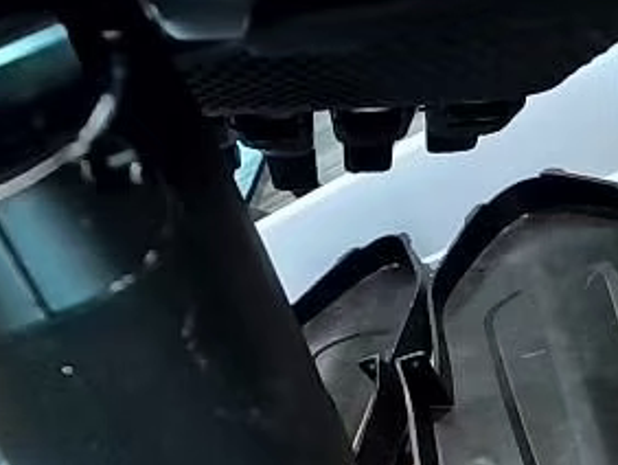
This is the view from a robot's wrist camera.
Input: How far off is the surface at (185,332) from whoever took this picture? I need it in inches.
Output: Its depth is about 2.4 in.
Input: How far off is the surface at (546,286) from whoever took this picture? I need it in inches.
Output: Its depth is about 12.1 in.
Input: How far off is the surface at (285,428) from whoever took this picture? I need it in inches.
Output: Its depth is about 2.8 in.
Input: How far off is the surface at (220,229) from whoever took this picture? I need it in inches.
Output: Its depth is about 2.6 in.
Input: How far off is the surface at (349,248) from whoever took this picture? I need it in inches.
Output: Its depth is about 18.1 in.
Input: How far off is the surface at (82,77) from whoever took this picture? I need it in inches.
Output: Its depth is about 2.3 in.
